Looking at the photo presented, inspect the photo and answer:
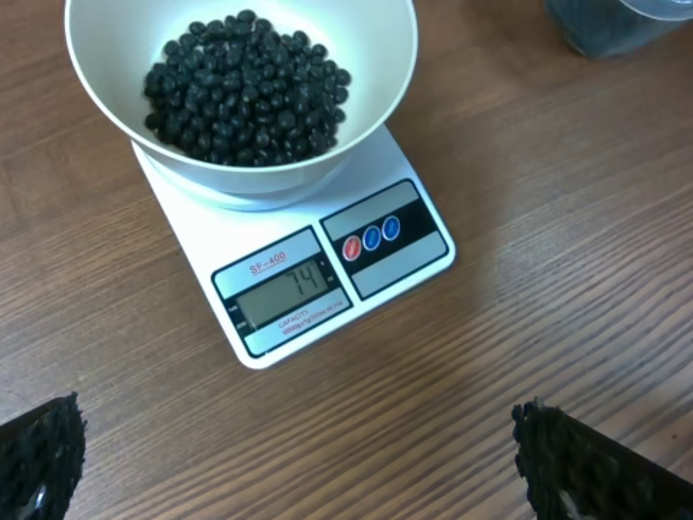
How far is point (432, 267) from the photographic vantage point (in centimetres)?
29.8

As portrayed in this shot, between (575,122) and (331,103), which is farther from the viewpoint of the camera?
(575,122)

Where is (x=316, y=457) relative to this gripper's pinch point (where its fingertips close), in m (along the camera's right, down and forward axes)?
(-0.010, 0.080, 0.174)

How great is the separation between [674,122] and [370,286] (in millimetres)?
295

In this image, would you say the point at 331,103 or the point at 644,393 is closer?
the point at 331,103

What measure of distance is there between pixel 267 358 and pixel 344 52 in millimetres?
192

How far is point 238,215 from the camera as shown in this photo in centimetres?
27.5

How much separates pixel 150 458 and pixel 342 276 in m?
0.150

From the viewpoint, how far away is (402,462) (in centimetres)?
27.8

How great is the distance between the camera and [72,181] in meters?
0.286

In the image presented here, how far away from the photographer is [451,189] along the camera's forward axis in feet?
1.096

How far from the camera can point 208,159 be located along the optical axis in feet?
0.844

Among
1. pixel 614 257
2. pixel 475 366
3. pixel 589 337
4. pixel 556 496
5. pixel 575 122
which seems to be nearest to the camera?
pixel 556 496

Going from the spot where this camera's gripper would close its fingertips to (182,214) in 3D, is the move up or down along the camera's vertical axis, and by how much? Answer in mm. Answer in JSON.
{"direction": "up", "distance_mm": 61}

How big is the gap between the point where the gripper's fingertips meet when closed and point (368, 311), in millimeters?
190

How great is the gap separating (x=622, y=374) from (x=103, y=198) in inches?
14.04

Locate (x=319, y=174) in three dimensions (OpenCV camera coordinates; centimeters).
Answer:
(-1.4, -4.3, 23.5)

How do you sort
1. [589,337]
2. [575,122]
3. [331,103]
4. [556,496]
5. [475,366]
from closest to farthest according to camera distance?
[556,496] → [331,103] → [475,366] → [589,337] → [575,122]

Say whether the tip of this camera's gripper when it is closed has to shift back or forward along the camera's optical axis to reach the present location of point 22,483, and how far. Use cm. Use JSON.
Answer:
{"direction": "back", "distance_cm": 2.4}

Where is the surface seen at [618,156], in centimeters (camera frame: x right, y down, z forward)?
(20.6, -7.9, 37.0)

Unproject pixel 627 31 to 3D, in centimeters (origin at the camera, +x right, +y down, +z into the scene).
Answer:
(20.3, -16.7, 35.4)

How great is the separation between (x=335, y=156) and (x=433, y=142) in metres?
0.152

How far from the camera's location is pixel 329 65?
288 mm

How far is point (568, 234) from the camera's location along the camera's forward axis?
0.342m

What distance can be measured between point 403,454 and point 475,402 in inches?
2.20

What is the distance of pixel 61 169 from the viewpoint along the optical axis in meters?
0.286

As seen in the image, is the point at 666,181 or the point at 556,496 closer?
the point at 556,496
